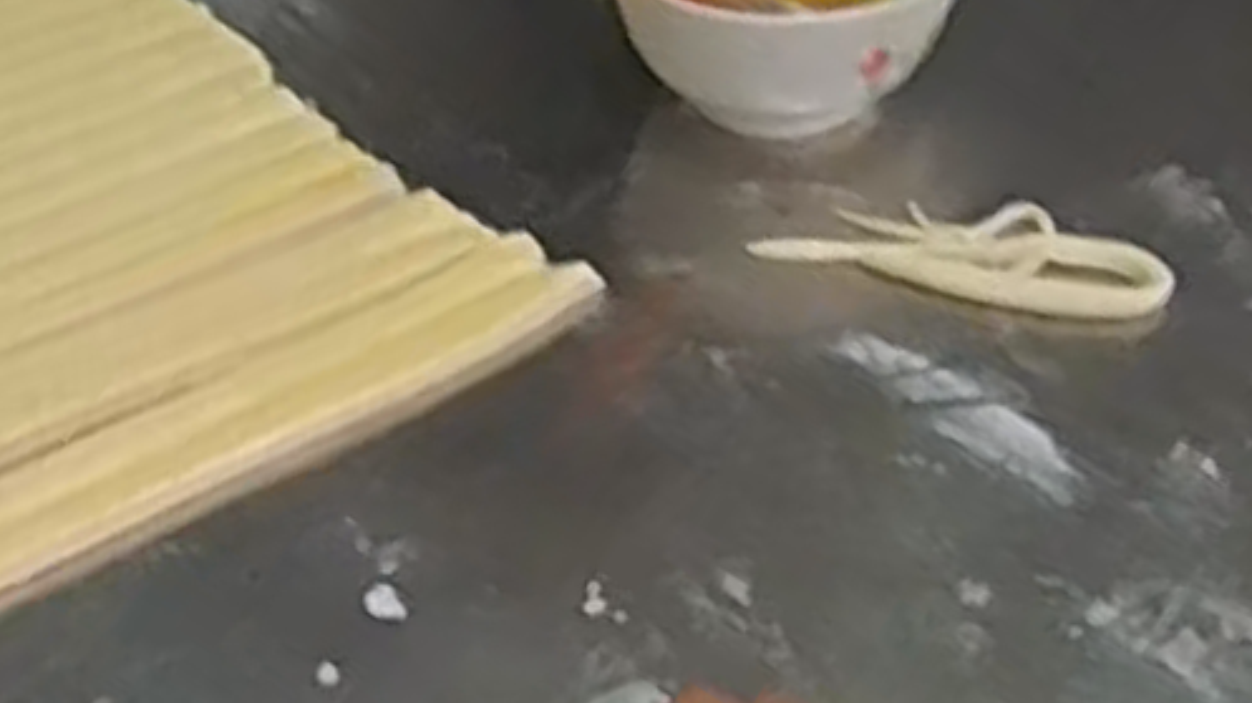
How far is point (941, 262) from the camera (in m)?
0.668
